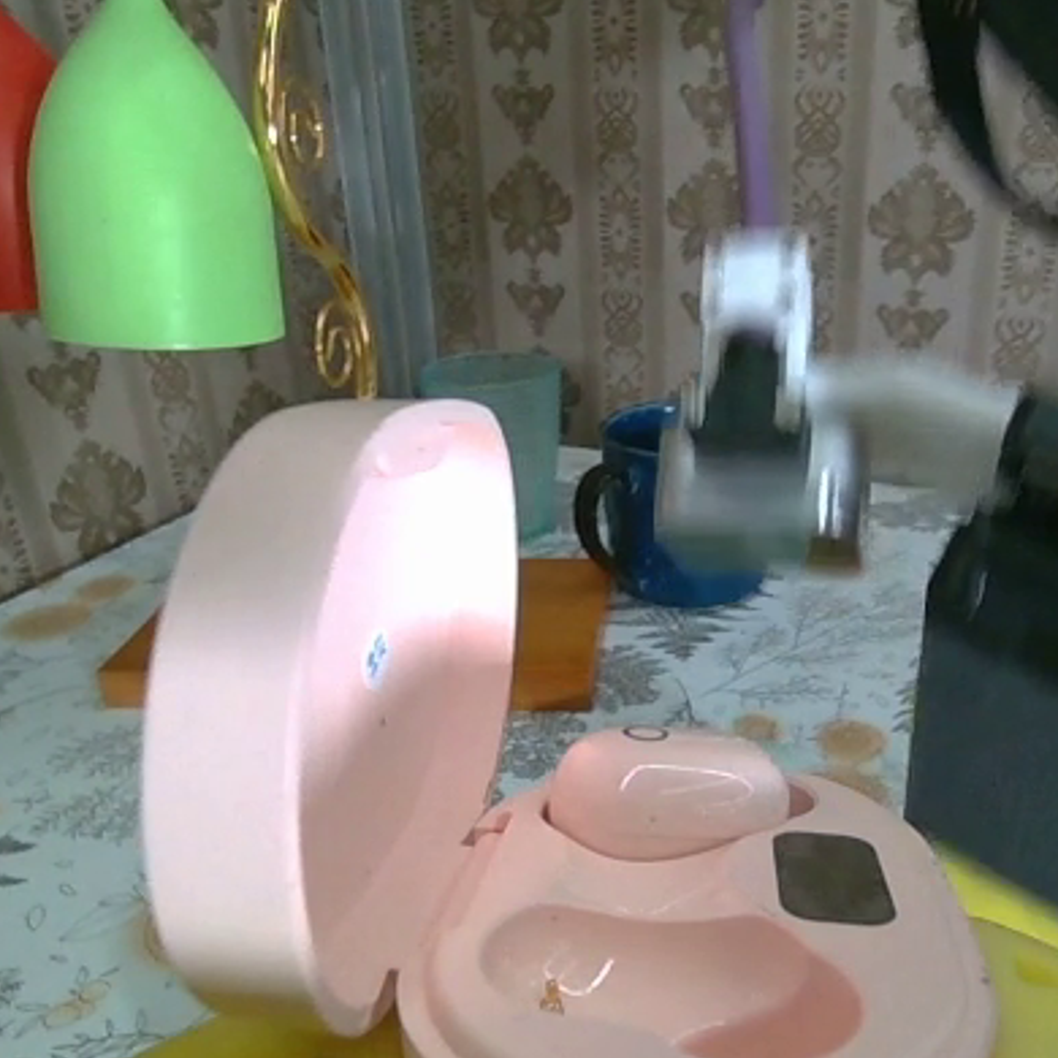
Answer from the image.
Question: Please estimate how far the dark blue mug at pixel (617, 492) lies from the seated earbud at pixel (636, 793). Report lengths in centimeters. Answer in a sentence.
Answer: The 3D distance between the dark blue mug at pixel (617, 492) and the seated earbud at pixel (636, 793) comes to 43.4 centimeters.

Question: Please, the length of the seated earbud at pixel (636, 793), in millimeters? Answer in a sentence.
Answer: The maximum extent of the seated earbud at pixel (636, 793) is roughly 20 millimeters.

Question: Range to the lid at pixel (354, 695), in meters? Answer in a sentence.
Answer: The camera sees the lid at pixel (354, 695) at a depth of 0.072 meters.

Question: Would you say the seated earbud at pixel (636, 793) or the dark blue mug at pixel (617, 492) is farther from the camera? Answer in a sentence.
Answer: In terms of distance to the camera, between the seated earbud at pixel (636, 793) and the dark blue mug at pixel (617, 492) the larger belongs to the dark blue mug.

